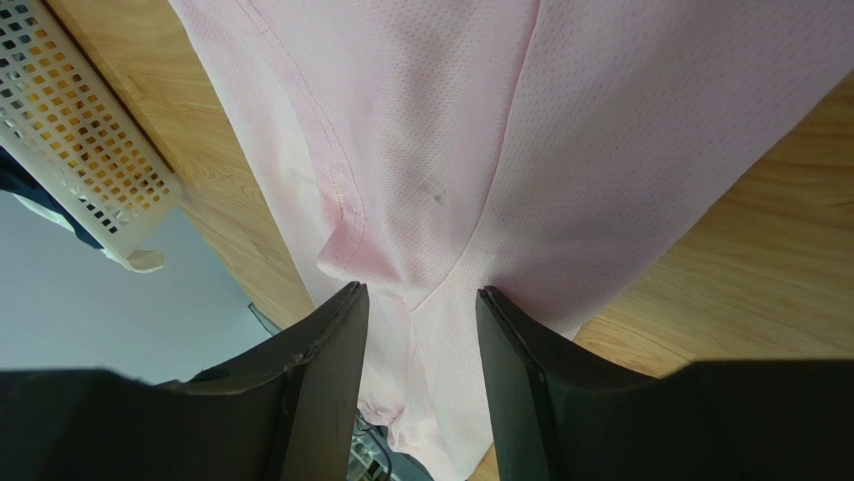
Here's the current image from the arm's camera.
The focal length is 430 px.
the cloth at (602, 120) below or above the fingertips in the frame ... above
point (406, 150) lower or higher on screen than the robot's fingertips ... higher
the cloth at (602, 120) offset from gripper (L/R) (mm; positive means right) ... 39
